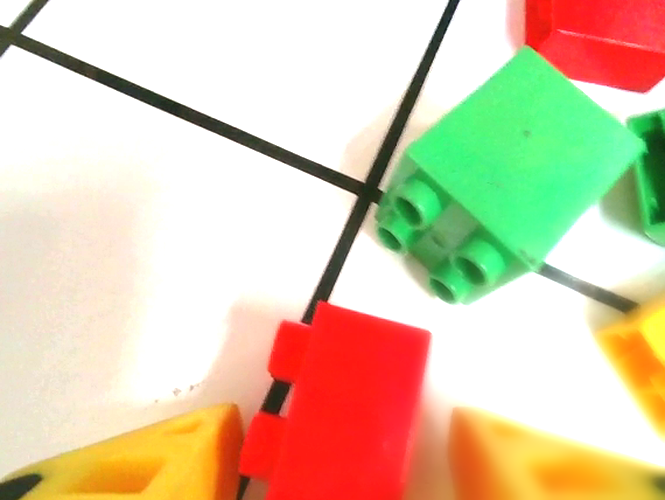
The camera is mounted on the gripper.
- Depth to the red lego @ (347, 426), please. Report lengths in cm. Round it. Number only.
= 7
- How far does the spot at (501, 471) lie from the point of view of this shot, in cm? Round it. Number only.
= 7
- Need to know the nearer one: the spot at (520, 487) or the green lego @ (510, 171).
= spot at (520, 487)
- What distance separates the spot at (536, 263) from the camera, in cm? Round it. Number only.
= 8
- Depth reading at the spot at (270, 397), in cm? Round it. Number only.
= 10
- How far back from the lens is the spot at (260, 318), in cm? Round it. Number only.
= 10
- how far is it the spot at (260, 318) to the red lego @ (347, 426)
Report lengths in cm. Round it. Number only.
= 4
